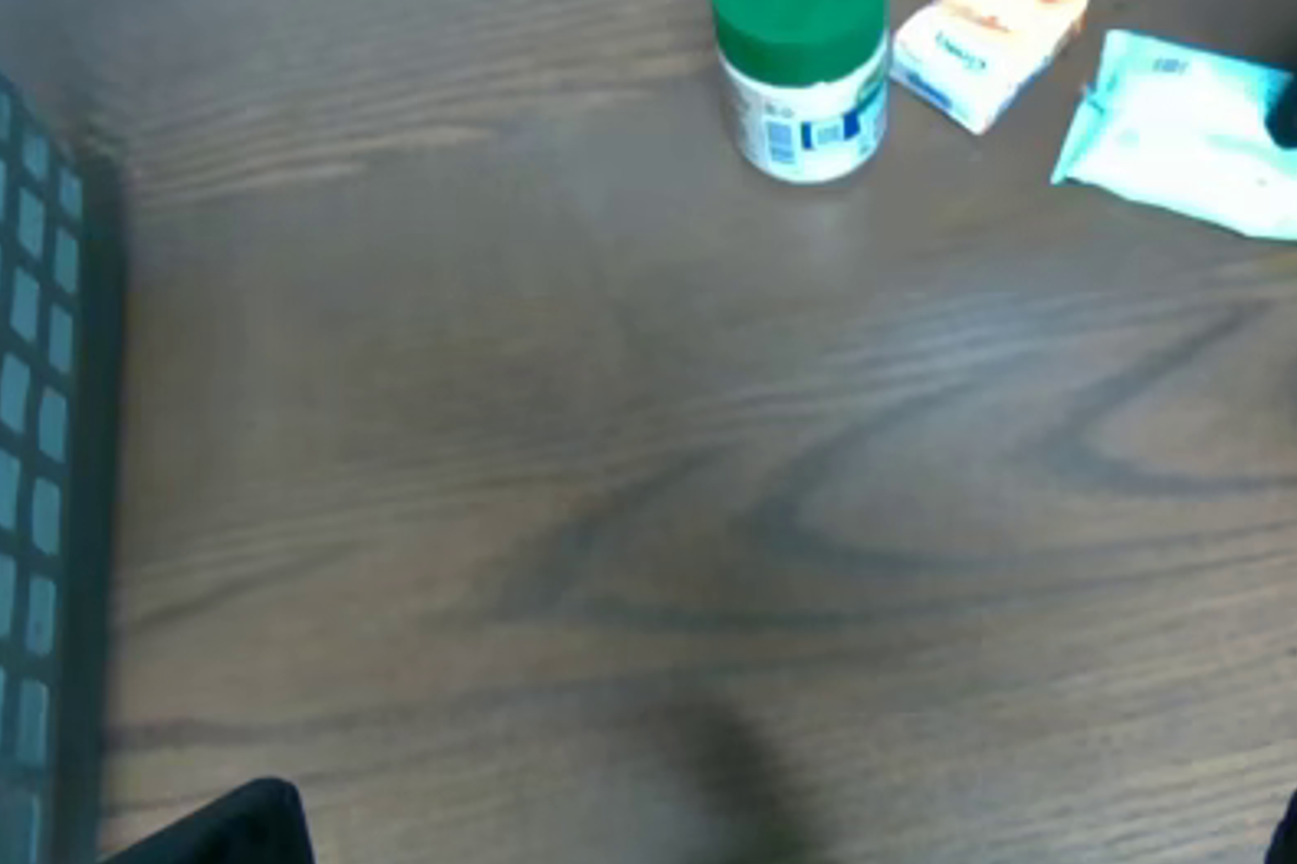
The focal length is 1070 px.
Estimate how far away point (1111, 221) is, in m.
0.44
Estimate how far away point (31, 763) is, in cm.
33.0
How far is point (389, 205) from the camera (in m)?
0.47
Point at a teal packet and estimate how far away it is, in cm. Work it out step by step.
Location: (1170, 146)
Edge pixels: (1216, 222), (1260, 67)
Size in pixels = √((1260 − 1216)² + (222 − 67)²) = 161 px
Real size ≈ 6.8 cm
Depth = focal length × real size ÷ size in pixels = 1070 × 6.8 ÷ 161 = 45.2 cm
